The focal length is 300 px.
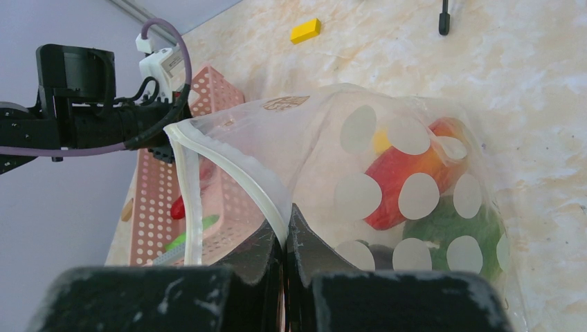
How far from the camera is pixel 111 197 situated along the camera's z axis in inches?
28.90

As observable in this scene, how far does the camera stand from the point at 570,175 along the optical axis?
0.23 meters

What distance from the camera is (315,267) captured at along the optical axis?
0.07m

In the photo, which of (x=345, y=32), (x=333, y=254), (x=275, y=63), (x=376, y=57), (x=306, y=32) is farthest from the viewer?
(x=275, y=63)

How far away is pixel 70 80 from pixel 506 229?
1.426ft

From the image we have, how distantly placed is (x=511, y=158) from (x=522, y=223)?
56mm

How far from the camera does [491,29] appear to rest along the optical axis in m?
0.30

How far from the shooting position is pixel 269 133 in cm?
17.1

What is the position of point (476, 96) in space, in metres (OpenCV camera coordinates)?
(0.180, -0.071, 0.292)

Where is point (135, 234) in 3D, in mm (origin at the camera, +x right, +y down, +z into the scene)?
(-244, 103, 458)

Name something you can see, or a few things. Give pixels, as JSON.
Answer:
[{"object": "whitish zipper", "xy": [239, 176]}]

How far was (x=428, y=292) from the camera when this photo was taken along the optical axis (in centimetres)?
3.2

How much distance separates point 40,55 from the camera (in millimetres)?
296

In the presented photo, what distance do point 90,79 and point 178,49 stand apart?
12.2 cm

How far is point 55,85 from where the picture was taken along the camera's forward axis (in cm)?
30.3

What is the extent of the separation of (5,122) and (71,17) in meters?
0.57

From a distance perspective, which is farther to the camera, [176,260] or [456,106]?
[176,260]

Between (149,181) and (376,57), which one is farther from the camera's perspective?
(149,181)
